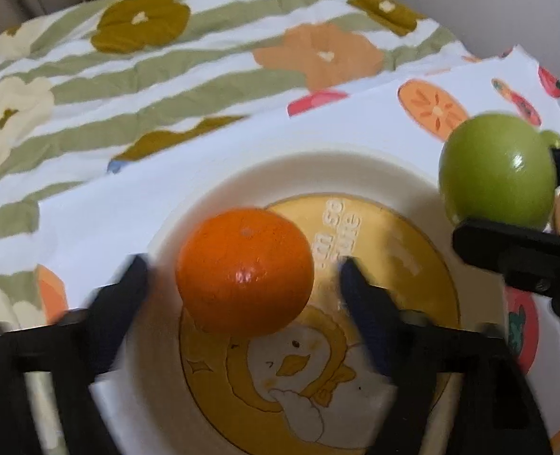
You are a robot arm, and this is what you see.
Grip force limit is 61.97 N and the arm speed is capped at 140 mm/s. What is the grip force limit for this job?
61.97 N
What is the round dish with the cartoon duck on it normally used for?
It is normally used for holding or serving food.
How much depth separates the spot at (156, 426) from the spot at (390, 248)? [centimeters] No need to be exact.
about 7 centimetres
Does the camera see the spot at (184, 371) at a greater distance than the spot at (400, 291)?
no
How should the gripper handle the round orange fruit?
Close the jaws gently around its sides and lift it without squeezing hard, so it doesn't bruise or roll away.
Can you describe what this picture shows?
A dark gripper is over a pale dish with a cartoon duck on a yellow background, with an orange fruit in the dish, a round green fruit to the right, and fabric with colourful prints underneath.
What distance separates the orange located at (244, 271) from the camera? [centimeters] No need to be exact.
about 11 centimetres
